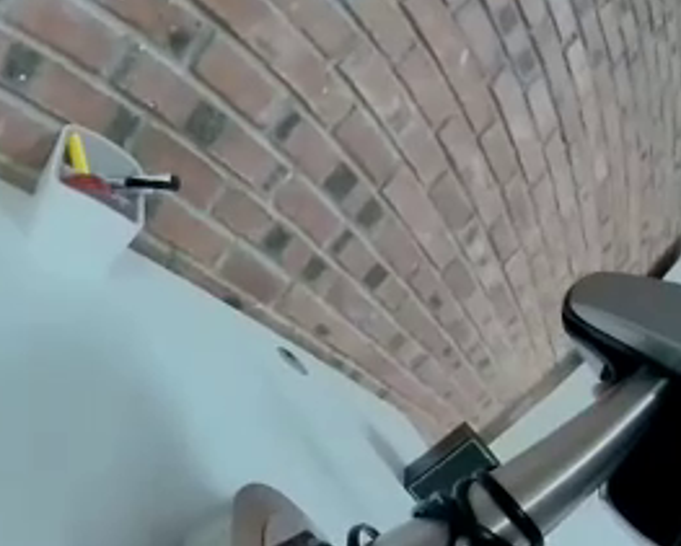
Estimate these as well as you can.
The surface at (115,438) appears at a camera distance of 7.0 inches.
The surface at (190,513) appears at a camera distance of 6.9 inches.
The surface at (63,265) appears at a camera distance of 11.3 inches.
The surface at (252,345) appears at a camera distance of 18.8 inches.
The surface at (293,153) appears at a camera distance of 19.8 inches.
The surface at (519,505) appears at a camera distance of 5.1 inches.
